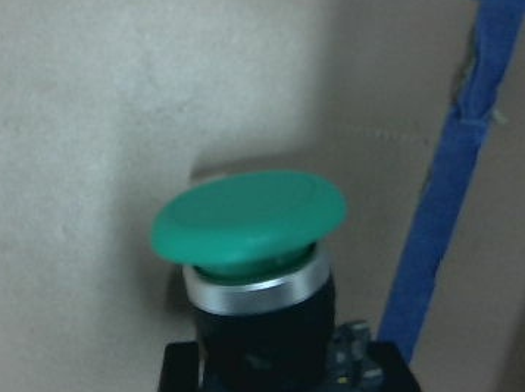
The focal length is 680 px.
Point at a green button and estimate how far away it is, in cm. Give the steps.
Location: (249, 225)
Endpoints: (151, 242), (344, 210)
Apparent span = sqrt((344 - 151)^2 + (242 - 210)^2) = 196 px
True span ≈ 4.1 cm
Distance = focal length * true span / apparent span = 680 * 4.1 / 196 = 14.2 cm
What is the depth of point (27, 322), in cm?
17.5
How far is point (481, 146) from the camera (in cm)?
16.1
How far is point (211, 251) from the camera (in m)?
0.13
